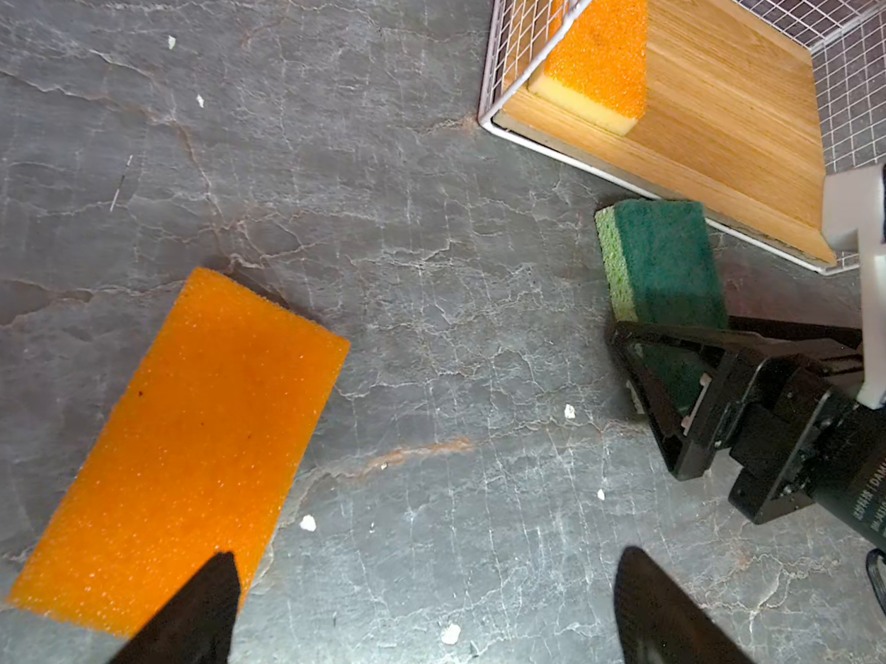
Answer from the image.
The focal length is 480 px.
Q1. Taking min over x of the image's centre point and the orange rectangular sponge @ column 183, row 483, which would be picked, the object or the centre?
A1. the object

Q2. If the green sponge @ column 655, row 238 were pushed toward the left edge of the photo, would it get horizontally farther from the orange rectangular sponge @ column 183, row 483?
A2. no

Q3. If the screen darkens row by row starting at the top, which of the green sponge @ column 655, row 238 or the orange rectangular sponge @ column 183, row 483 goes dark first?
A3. the green sponge

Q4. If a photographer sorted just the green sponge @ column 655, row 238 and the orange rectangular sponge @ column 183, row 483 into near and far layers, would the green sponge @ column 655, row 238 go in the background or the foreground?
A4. the background

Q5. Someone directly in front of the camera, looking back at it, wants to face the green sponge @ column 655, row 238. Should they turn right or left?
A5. left

